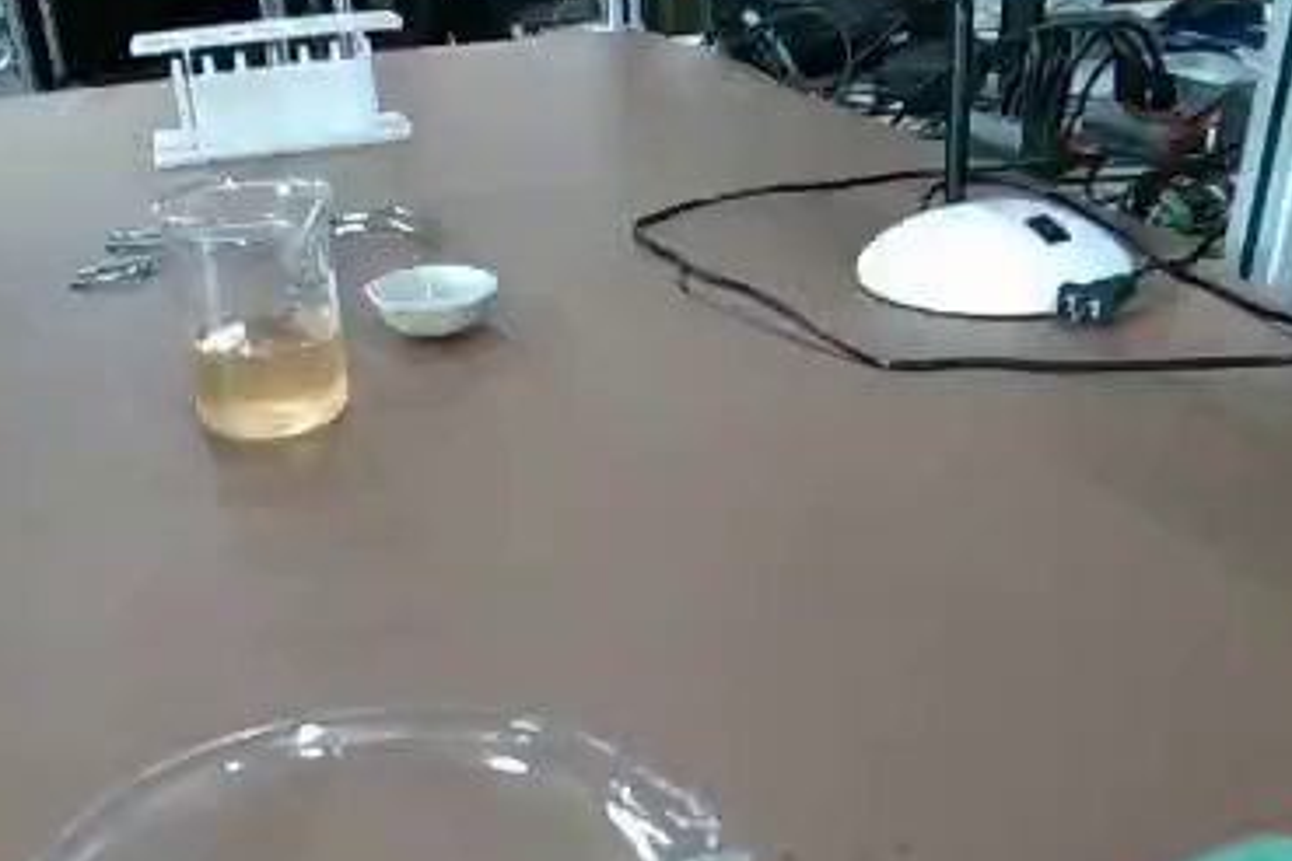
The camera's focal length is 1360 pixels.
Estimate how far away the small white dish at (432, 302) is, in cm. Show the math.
True size ≈ 6.4 cm
Edges: (372, 302), (491, 302)
Size in the image = 491 - 372 = 119 px
Distance = focal length * true size / size in the image = 1360 * 6.4 / 119 = 73.1 cm
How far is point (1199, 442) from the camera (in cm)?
53.5
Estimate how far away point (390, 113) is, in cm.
120.7
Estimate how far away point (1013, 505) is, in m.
0.50
